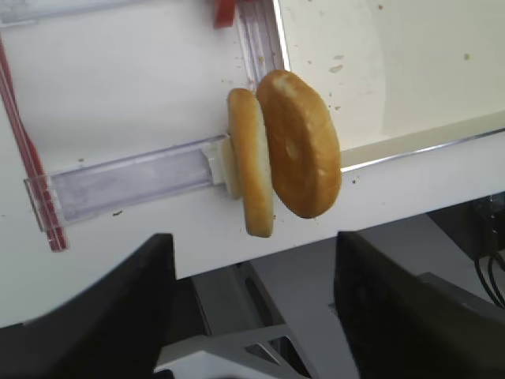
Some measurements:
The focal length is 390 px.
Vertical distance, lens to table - 289 mm
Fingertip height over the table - 177 mm
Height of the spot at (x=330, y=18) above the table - 0 mm
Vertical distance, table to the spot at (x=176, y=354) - 17 mm
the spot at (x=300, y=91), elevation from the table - 83 mm
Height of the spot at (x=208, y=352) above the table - 23 mm
